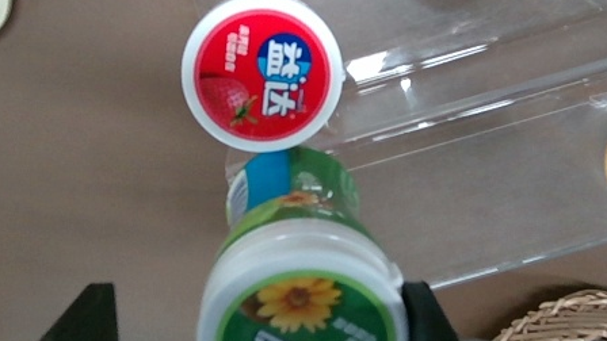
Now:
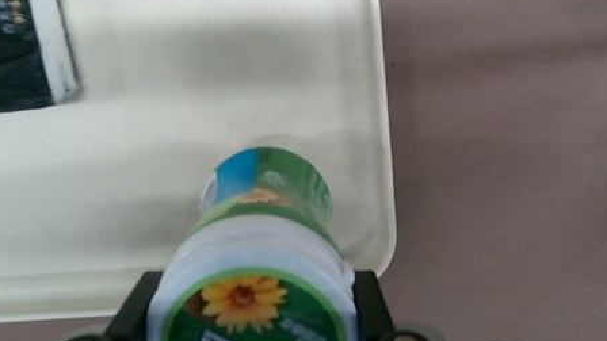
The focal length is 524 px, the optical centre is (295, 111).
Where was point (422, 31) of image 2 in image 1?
out of view
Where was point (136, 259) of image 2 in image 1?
out of view
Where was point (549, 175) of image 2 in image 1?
[135, 5]
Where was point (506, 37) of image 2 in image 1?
out of view
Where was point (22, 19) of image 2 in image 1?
out of view
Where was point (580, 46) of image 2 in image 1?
out of view
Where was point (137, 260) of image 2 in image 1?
out of view
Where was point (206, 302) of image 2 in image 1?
moved
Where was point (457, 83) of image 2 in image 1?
out of view
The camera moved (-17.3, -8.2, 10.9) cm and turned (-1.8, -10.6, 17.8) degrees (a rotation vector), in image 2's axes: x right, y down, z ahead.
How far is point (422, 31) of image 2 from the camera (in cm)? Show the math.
Same point in image 1: out of view, so can't triangulate
Estimated depth ≈ 22.0 cm
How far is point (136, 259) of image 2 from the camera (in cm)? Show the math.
Same point in image 1: out of view, so can't triangulate
Estimated depth ≈ 25.7 cm
